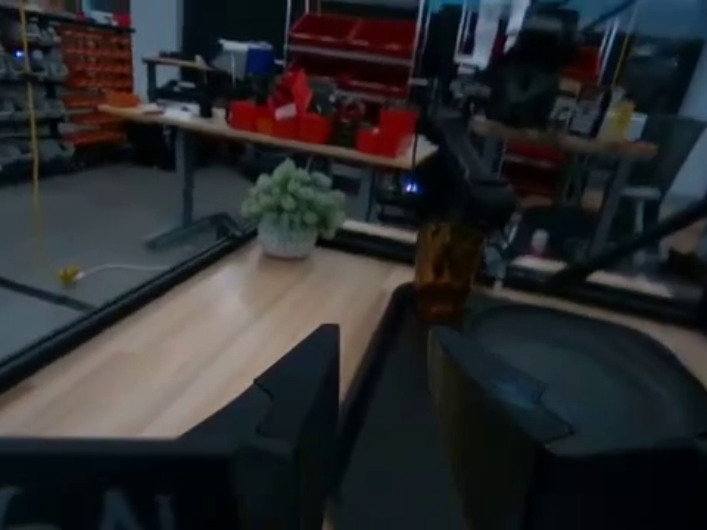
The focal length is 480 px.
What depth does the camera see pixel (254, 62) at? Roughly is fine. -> 3.5 metres
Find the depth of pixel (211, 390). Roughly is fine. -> 0.5 metres
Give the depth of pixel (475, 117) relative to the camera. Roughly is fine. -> 0.6 metres
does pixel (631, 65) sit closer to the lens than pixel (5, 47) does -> no
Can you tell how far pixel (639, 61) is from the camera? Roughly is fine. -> 4.2 metres
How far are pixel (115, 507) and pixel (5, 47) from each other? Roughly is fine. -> 4.3 metres
